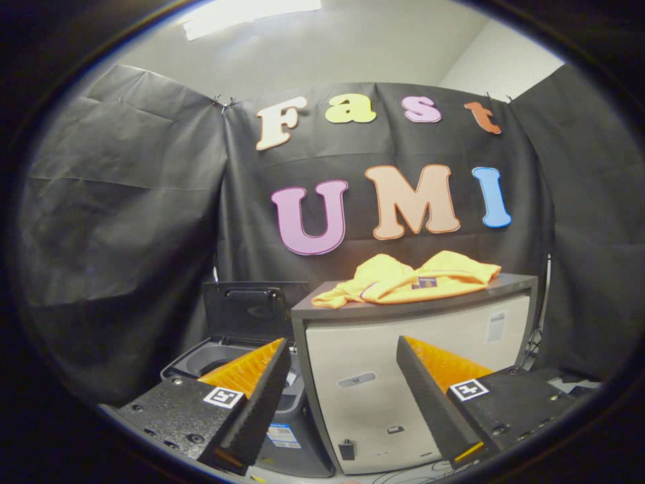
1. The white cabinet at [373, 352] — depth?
25 cm
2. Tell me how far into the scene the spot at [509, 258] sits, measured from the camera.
65 cm
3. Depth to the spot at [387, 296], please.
25 cm
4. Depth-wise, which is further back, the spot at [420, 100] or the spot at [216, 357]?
The spot at [420, 100]
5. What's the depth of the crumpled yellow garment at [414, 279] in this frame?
28 cm
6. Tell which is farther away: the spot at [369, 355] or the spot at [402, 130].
The spot at [402, 130]
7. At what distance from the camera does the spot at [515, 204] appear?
65 cm
